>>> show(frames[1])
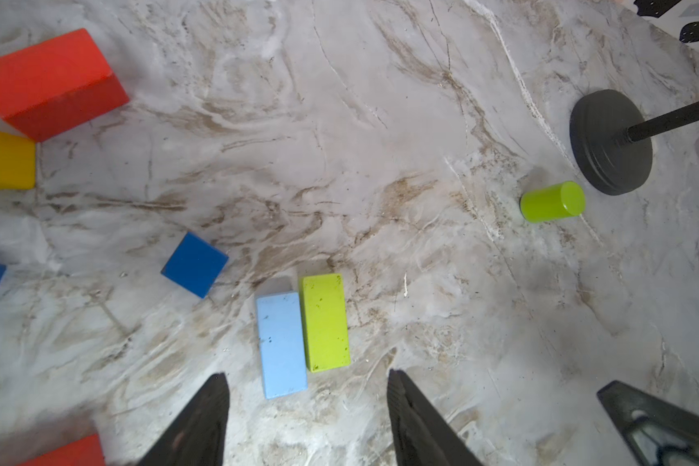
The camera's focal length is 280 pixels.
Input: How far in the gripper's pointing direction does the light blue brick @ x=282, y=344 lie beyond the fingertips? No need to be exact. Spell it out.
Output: Seven centimetres.
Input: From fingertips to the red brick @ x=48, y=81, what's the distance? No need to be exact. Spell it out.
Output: Twenty centimetres.
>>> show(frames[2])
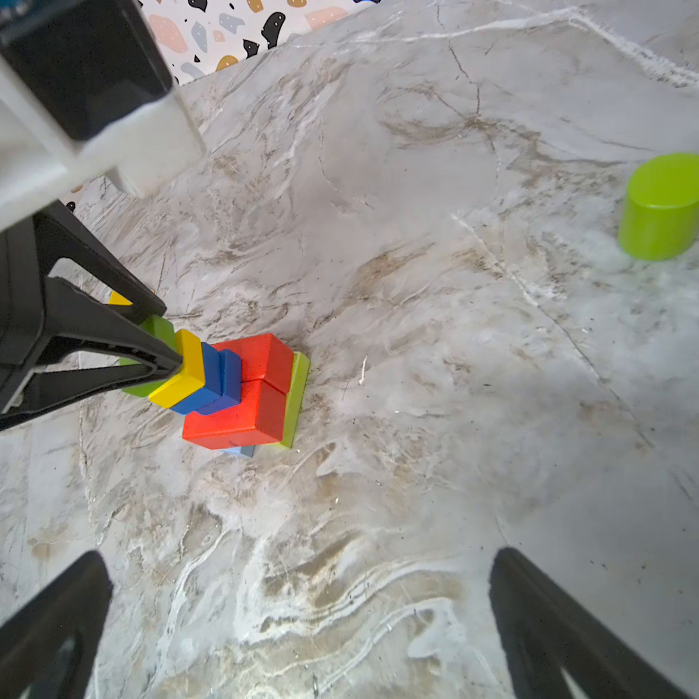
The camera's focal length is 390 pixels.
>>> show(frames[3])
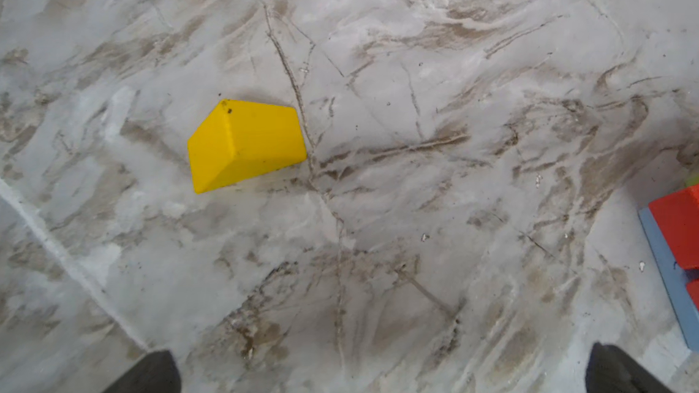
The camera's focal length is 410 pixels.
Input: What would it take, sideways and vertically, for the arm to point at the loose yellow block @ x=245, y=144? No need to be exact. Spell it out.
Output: Six centimetres left and zero centimetres up.
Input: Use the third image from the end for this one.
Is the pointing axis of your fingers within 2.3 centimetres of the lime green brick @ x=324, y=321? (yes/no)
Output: No.
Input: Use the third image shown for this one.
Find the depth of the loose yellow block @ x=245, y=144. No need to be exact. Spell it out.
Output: Nineteen centimetres.
